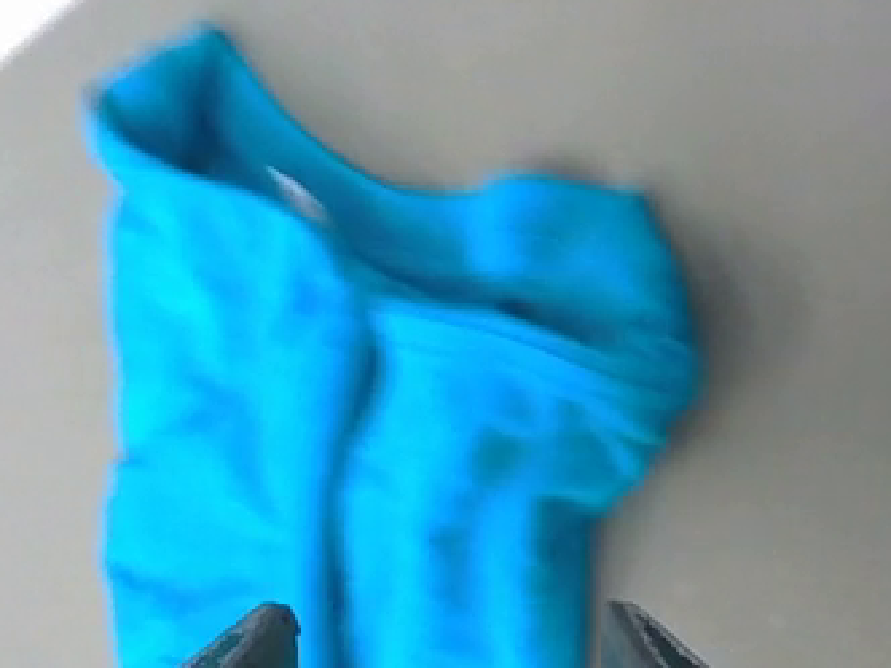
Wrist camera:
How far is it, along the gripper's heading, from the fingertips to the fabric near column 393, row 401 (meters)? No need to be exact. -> Around 0.07m to go.
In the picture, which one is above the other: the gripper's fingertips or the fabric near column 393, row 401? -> In the picture, the fabric near column 393, row 401 is above the gripper's fingertips.
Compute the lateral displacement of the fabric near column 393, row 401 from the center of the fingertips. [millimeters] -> Should be 12mm to the left.
